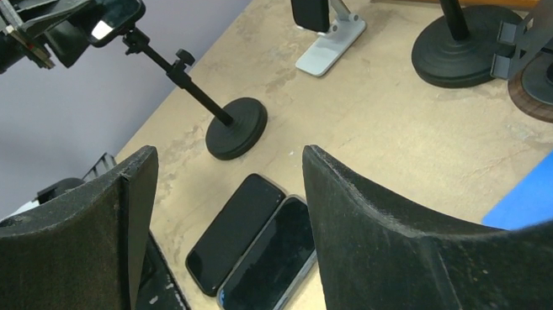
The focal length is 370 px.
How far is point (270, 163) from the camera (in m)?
0.496
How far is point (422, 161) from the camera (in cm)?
36.5
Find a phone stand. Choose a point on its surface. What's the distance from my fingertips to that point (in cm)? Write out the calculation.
Where the fingertips would meet: pixel (230, 151), depth ≈ 15.0 cm
Phone stand: pixel (335, 41), depth ≈ 54.7 cm
Ahead = object depth − fingertip depth = 54.7 − 15.0 = 39.7 cm
Right of the fingertips ≈ 15.3 cm
Down from the fingertips ≈ -12.5 cm
Straight-line distance = √(ahead² + right² + down²) = √(39.7² + 15.3² + (-12.5)²) = 44.3 cm
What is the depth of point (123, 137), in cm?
82.8
